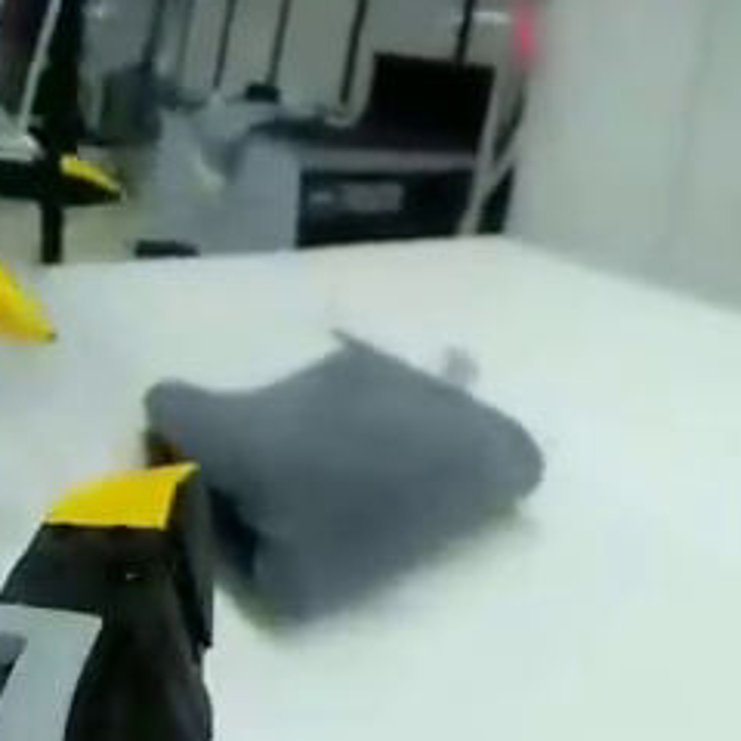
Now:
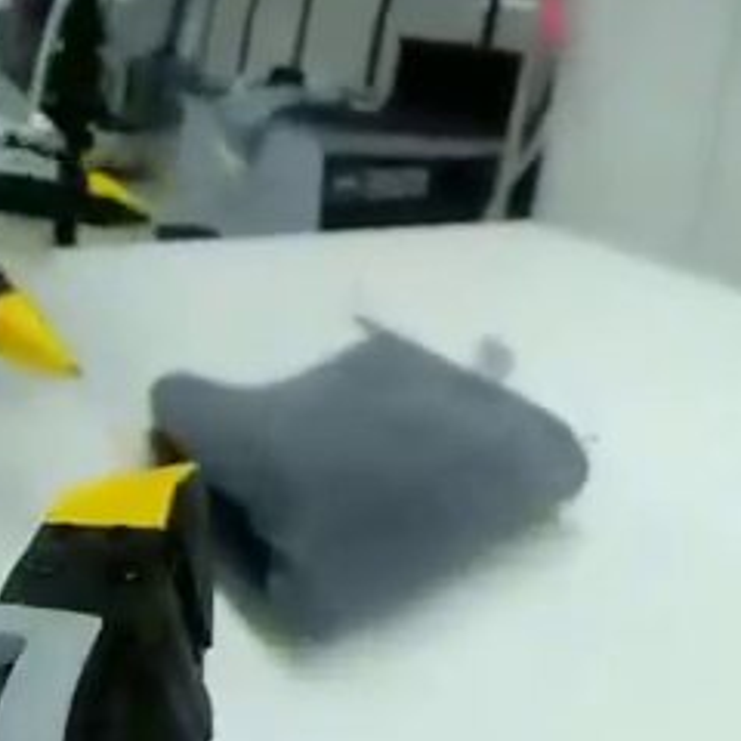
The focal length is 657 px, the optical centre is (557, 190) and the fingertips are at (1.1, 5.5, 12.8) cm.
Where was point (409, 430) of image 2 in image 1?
[385, 437]
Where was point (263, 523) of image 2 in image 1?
[251, 512]
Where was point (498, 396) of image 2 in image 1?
[464, 403]
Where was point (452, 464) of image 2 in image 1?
[427, 471]
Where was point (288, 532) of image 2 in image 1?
[275, 519]
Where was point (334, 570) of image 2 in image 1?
[314, 555]
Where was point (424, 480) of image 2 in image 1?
[395, 476]
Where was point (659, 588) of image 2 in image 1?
[616, 581]
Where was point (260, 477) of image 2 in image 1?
[247, 472]
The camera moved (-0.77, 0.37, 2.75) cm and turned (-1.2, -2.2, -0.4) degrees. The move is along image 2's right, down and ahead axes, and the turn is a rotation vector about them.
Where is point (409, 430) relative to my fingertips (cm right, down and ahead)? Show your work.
Match in image 1: (385, 437)
Lens distortion: too large to triangulate
Estimated depth ≈ 29.0 cm
Right of the camera ≈ -7.0 cm
Down from the camera ≈ 11.4 cm
Offset = (right, down, depth) − fingertips = (-7.0, 11.4, 29.0) − (1.1, 5.5, 12.8) = (-8.1, 5.9, 16.2) cm
If I closed now, would that point be between the fingertips? no
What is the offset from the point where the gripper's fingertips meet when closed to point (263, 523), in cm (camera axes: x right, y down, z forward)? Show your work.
Match in image 1: (251, 512)
Lens distortion: too large to triangulate
Estimated depth ≈ 21.1 cm
Right of the camera ≈ -11.3 cm
Down from the camera ≈ 12.8 cm
Offset = (right, down, depth) − fingertips = (-11.3, 12.8, 21.1) − (1.1, 5.5, 12.8) = (-12.4, 7.3, 8.3) cm
If I closed now, would that point be between the fingertips? no
